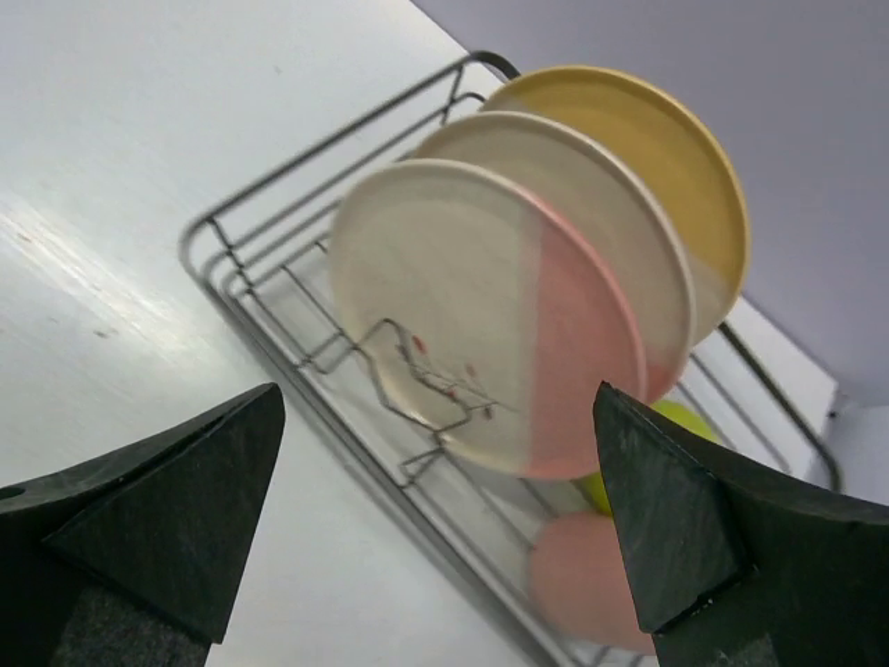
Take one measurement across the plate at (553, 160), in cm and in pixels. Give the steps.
Real span ≈ 16.1 cm
Edges: (477, 114), (691, 341)
Span in pixels = sqrt((691 - 477)^2 + (341 - 114)^2) = 312 px
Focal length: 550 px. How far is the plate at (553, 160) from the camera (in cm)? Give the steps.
Distance = focal length * real span / span in pixels = 550 * 16.1 / 312 = 28.4 cm
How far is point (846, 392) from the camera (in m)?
0.577
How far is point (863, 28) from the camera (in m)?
0.328
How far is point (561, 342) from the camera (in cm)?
28.6
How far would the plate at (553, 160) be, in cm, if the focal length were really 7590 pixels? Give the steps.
Distance = focal length * real span / span in pixels = 7590 * 16.1 / 312 = 391.7 cm
